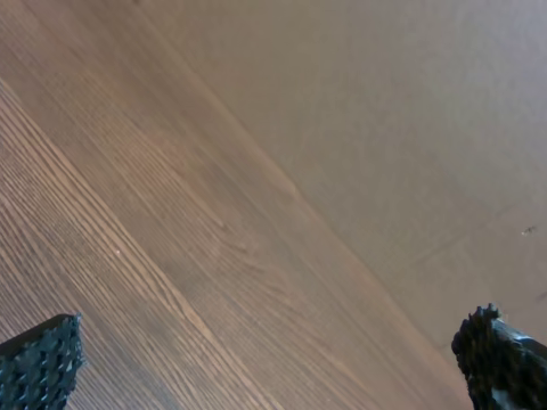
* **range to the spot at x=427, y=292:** 62.6 cm.
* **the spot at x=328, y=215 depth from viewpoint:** 64.4 cm.
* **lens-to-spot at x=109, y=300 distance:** 25.9 cm.
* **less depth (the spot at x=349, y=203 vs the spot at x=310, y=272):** The spot at x=310, y=272.
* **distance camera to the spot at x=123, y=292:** 27.1 cm.
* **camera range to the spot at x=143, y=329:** 26.4 cm.
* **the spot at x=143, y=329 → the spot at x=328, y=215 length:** 43.1 cm.
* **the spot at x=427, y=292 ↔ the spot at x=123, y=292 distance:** 51.9 cm.
